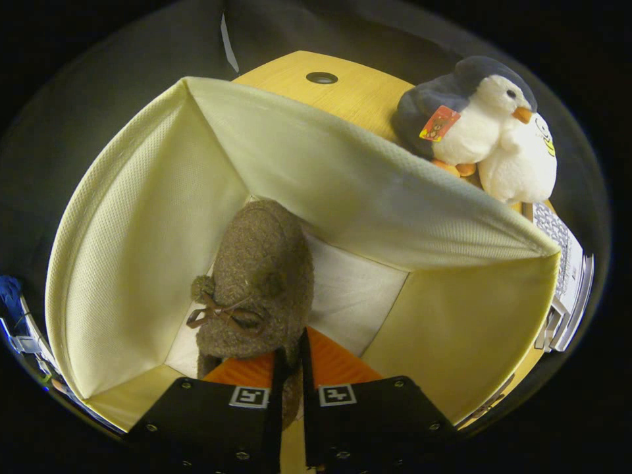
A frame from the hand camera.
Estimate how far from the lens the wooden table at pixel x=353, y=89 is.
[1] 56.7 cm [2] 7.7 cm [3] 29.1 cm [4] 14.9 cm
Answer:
[3]
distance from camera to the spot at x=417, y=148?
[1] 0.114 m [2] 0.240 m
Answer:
[2]
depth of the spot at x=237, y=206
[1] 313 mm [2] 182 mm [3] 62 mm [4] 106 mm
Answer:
[2]
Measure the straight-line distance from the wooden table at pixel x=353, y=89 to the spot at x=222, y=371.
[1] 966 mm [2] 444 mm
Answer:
[2]
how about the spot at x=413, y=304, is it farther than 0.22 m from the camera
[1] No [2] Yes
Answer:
[1]
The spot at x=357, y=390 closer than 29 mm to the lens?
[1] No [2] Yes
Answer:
[1]
